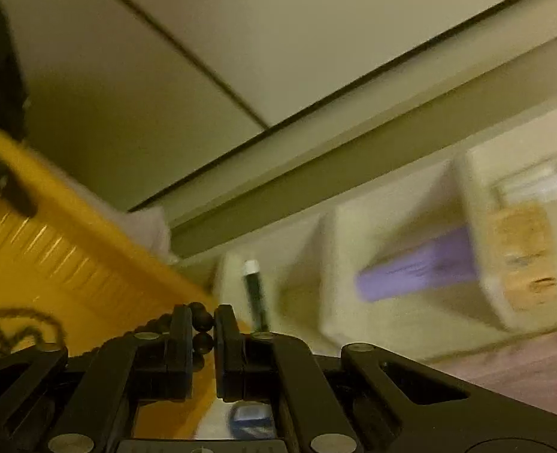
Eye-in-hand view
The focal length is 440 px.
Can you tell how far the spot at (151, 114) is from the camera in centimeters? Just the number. 59.5
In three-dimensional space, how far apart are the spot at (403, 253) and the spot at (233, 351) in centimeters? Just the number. 28.3
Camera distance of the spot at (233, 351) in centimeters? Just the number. 9.8
